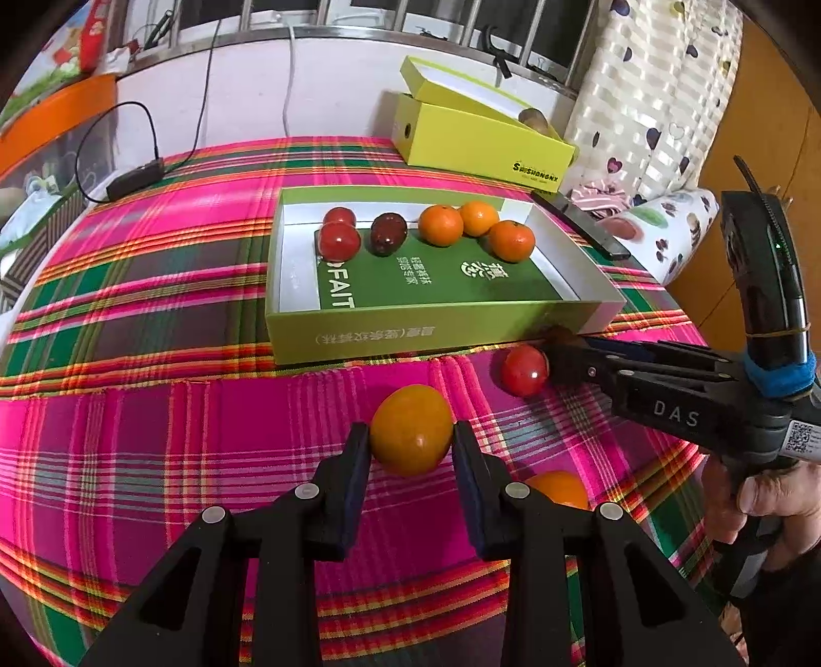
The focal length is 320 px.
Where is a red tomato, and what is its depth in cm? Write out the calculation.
Position in the image: (526, 371)
Endpoints: (513, 394), (536, 348)
Size in pixels = sqrt((536 - 513)**2 + (394 - 348)**2) = 51 px
Actual size ~ 2.8 cm
Depth = focal length * actual size / size in pixels = 320 * 2.8 / 51 = 17.6 cm
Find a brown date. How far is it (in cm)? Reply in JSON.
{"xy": [389, 230], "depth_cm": 21.8}
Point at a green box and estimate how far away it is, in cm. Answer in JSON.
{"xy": [560, 286], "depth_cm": 25.4}
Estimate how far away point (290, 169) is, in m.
0.329
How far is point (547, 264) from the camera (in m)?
0.273
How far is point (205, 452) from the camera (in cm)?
11.8
